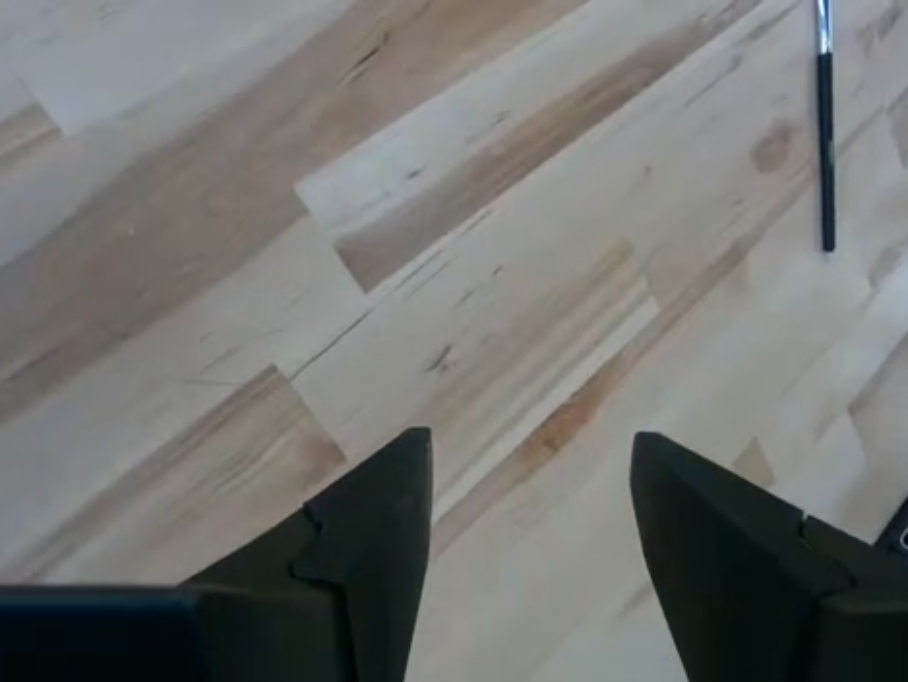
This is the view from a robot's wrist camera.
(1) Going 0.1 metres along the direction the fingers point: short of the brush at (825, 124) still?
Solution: Yes.
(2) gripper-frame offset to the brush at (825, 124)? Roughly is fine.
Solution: Right: 0.18 metres, up: 0.06 metres and forward: 0.26 metres.
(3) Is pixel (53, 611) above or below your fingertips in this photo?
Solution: Below.
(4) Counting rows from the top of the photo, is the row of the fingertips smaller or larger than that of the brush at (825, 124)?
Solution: Larger.
